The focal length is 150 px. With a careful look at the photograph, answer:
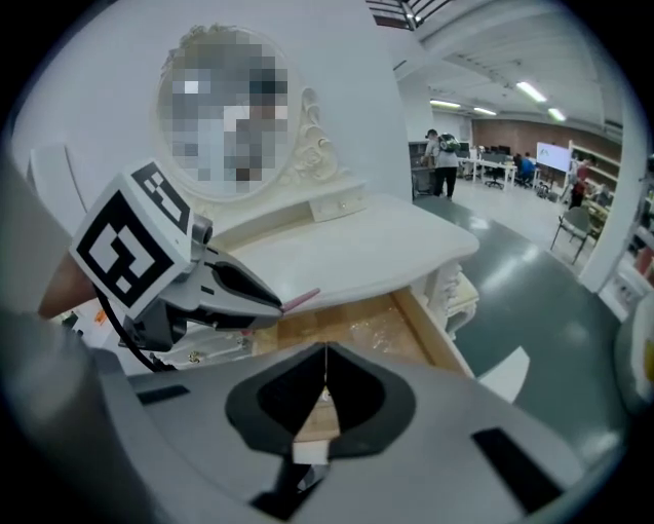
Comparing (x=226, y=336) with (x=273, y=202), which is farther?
(x=273, y=202)

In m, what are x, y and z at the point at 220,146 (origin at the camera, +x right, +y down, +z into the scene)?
(-0.369, -0.400, 0.400)

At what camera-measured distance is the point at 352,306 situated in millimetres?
361

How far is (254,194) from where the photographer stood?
488mm

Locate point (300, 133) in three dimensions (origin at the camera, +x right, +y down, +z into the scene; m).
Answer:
(-0.085, -0.408, 0.404)

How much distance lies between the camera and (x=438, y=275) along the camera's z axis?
0.285 metres

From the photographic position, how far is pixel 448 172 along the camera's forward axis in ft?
7.937

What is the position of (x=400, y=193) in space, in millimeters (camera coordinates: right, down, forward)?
(325, -303, 612)

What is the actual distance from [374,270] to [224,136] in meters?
0.630

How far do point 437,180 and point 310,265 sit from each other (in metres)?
3.756

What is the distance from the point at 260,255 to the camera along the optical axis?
404mm

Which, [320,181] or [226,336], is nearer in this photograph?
[226,336]

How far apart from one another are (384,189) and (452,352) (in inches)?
24.08

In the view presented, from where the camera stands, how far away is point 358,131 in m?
0.451

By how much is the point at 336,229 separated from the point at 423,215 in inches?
9.08

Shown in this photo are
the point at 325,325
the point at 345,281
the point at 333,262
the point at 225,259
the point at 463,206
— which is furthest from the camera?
the point at 463,206

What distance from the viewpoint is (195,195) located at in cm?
43.9

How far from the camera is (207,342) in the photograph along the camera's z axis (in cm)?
29.1

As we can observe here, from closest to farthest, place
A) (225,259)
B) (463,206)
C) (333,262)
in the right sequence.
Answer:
1. (225,259)
2. (333,262)
3. (463,206)

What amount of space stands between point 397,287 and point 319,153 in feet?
1.539

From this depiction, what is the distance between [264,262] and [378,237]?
27.0cm

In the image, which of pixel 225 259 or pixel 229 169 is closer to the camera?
pixel 225 259

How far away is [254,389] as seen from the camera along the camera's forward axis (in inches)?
1.85
